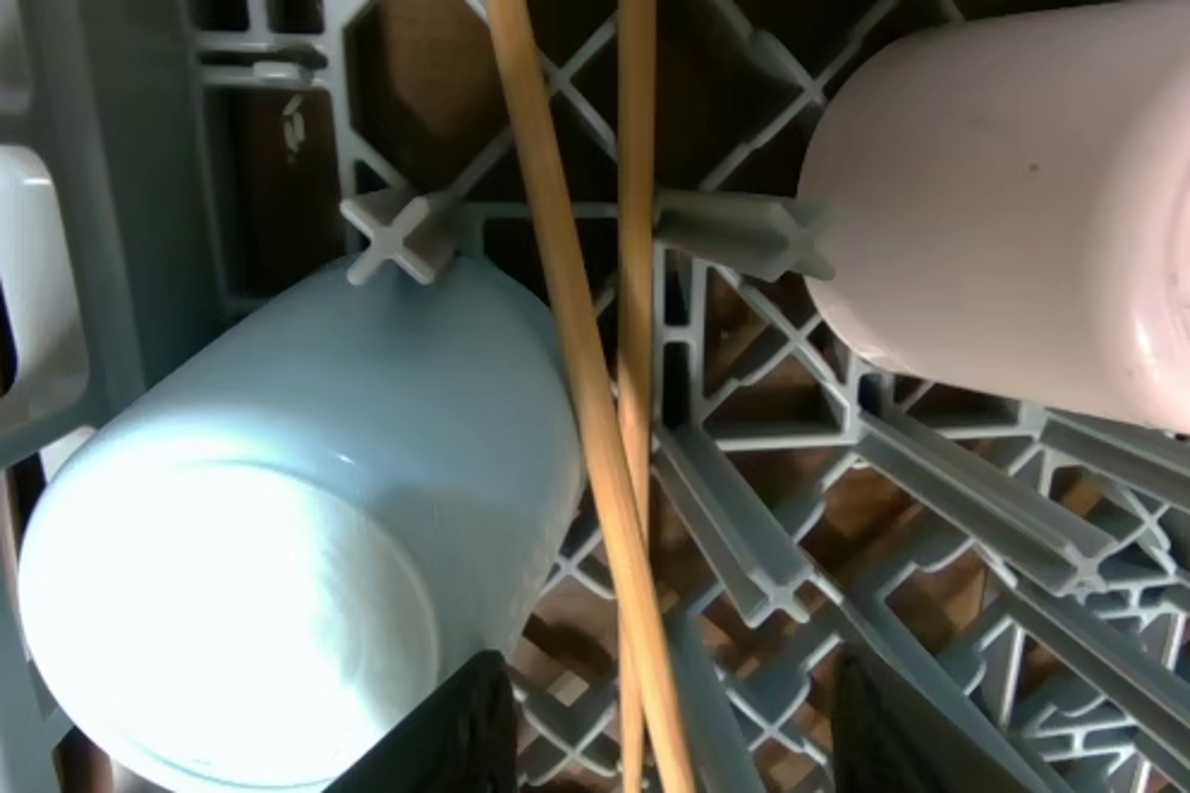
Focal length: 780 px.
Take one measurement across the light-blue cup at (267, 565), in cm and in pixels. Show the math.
True span ≈ 8.4 cm
Opposite edges: (69, 713), (556, 351)
Span in pixels = √((556 - 69)² + (713 - 351)²) = 607 px
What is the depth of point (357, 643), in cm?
9.1
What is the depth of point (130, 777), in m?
0.137
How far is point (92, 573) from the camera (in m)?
0.086
